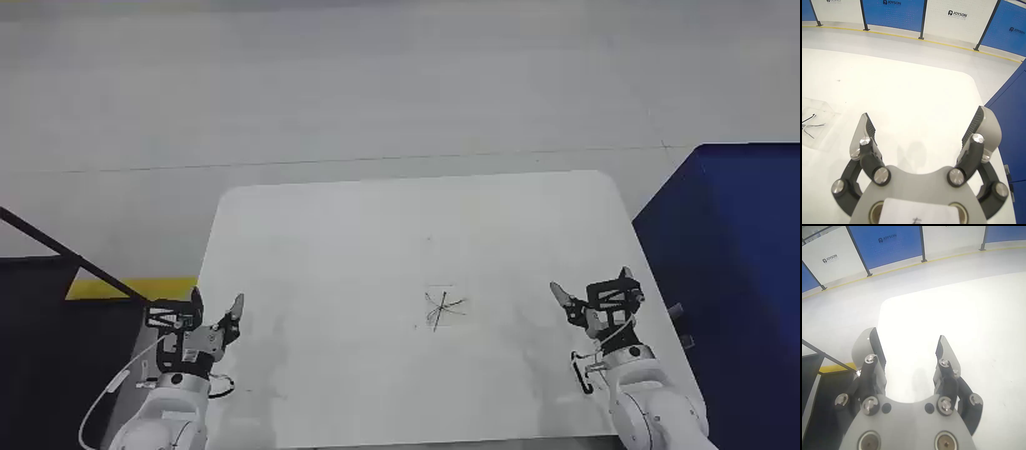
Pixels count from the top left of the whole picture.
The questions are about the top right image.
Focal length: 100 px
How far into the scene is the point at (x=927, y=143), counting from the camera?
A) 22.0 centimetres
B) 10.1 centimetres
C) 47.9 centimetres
A)
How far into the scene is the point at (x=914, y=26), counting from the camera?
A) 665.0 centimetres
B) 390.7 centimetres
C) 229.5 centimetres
C)
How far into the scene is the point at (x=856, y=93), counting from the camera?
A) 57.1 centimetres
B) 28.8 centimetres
B)
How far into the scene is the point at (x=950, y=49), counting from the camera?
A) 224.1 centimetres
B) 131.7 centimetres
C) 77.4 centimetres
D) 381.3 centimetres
A)
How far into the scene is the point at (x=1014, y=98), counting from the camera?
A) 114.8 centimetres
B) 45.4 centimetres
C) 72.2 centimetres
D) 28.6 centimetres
D)
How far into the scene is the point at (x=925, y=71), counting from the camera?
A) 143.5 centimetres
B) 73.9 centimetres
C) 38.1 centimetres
C)
